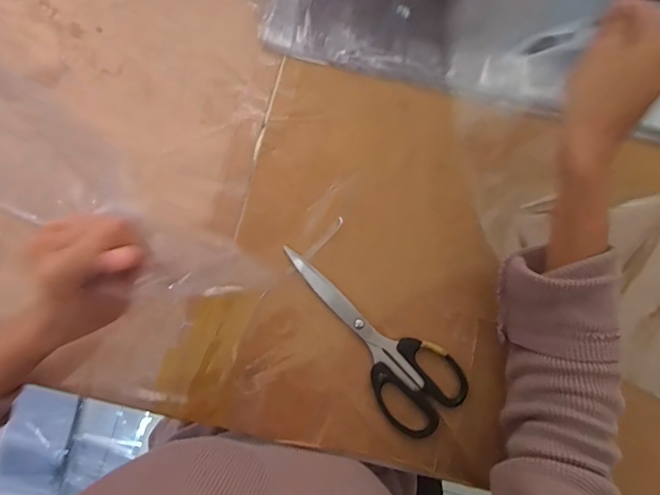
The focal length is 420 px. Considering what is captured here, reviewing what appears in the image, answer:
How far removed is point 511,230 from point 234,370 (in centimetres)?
27.0

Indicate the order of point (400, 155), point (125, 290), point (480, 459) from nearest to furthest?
point (125, 290), point (480, 459), point (400, 155)

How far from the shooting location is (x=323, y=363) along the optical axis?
367mm

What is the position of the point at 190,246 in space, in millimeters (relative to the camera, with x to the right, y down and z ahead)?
(-123, -1, 372)

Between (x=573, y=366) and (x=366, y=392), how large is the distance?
158 millimetres

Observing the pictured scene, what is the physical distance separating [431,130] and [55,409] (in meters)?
1.216

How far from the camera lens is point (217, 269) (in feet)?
1.221

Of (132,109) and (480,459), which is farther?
(132,109)

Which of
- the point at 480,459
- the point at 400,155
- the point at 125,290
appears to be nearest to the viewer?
the point at 125,290

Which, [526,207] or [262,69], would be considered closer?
[526,207]

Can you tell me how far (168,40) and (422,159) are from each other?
0.275 metres

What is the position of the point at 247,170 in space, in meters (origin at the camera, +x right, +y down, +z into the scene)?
(-0.077, -0.072, 0.393)

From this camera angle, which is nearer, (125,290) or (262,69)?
(125,290)

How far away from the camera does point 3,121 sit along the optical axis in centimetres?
39.4

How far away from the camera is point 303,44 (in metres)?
0.415

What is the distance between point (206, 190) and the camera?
1.265ft

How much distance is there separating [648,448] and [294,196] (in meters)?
0.388

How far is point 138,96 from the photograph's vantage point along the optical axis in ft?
1.324

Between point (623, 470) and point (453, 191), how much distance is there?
29.9cm

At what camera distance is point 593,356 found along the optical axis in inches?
11.34

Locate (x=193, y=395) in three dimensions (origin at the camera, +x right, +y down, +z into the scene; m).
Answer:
(-0.115, 0.125, 0.357)

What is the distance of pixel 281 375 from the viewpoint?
1.207 feet

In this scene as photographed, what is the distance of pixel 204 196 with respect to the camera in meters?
0.384
